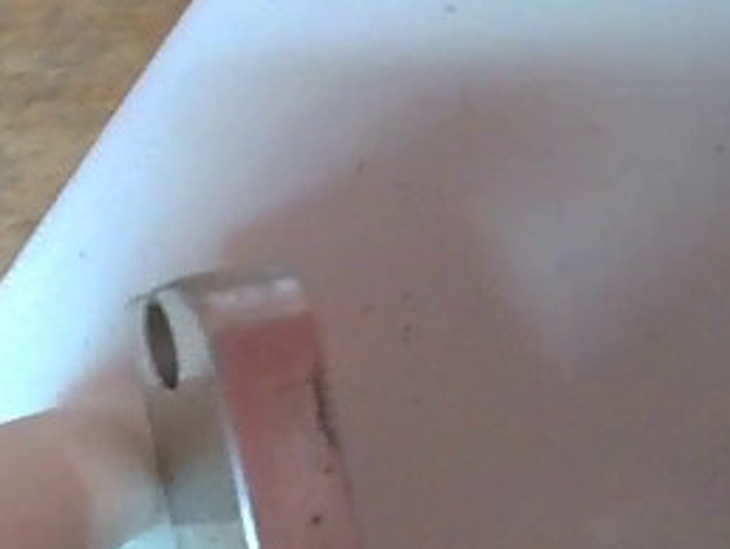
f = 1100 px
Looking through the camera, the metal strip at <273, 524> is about 0.073 m away.
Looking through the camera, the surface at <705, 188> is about 0.101 m away.
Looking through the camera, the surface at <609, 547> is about 0.103 m away.
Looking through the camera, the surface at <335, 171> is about 0.103 m away.
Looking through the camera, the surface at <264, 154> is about 0.104 m away.
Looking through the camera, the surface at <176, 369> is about 0.080 m away.
